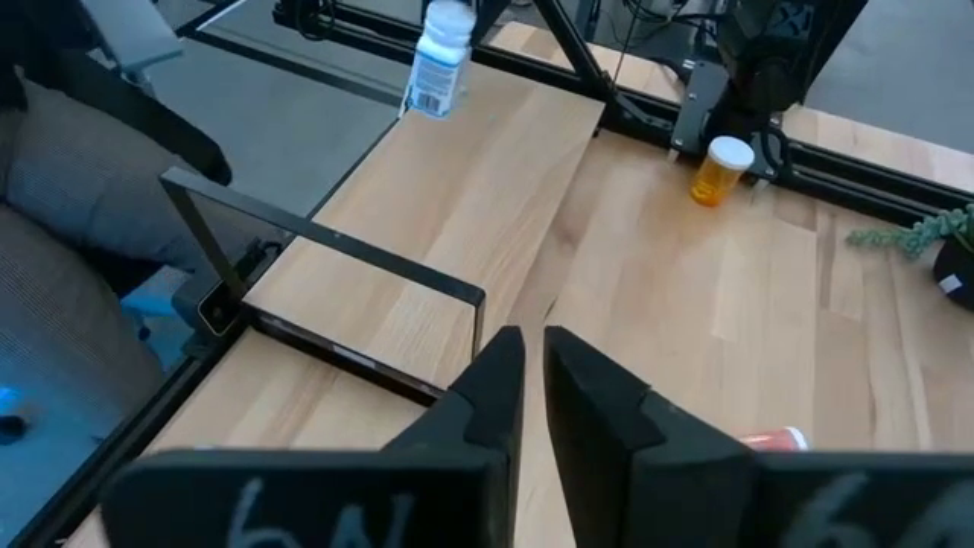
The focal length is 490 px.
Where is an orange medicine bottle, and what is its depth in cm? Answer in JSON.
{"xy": [728, 160], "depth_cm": 51.2}
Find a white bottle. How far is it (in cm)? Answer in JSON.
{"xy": [437, 63], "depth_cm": 39.3}
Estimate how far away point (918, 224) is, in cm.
51.8
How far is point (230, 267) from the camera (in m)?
0.368
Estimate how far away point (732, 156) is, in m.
0.516
